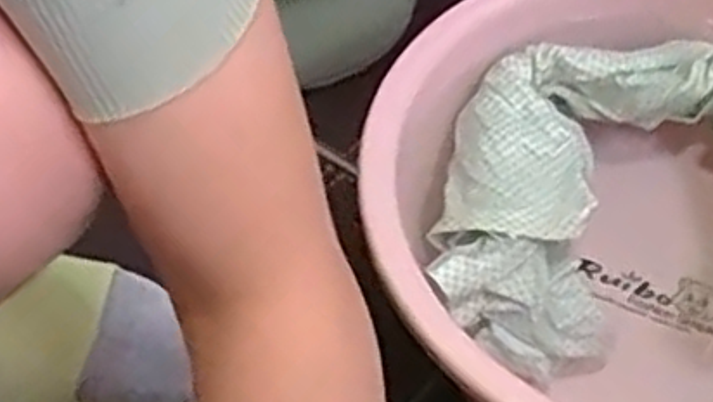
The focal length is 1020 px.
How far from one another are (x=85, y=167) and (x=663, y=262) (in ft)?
1.264

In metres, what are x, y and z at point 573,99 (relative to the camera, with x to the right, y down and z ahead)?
(0.131, -0.061, 0.607)

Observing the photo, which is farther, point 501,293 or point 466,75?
point 466,75

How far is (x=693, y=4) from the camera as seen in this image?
2.047 feet

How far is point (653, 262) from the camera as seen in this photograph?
1.897 ft

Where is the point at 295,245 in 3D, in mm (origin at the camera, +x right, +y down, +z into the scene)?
(-18, 13, 306)

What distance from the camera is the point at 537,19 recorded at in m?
0.611

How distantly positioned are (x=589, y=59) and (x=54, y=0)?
0.419 meters

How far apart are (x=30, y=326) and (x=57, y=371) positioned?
1.15 inches

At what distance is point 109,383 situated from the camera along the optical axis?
573 millimetres

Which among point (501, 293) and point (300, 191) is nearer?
point (300, 191)

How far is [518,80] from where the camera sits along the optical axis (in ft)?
1.950

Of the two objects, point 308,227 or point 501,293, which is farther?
point 501,293

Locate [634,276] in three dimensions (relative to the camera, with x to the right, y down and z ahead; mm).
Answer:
(161, 44, 578)

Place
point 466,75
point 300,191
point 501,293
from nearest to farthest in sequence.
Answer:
1. point 300,191
2. point 501,293
3. point 466,75

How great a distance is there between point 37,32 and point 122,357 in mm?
352

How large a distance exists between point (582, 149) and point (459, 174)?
71mm

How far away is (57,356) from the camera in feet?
1.878

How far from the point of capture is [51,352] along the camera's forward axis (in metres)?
0.573

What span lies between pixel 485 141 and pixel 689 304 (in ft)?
0.487

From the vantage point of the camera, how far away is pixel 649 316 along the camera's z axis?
56.3cm

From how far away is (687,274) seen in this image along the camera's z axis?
1.873ft

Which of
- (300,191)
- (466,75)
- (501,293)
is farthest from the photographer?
(466,75)
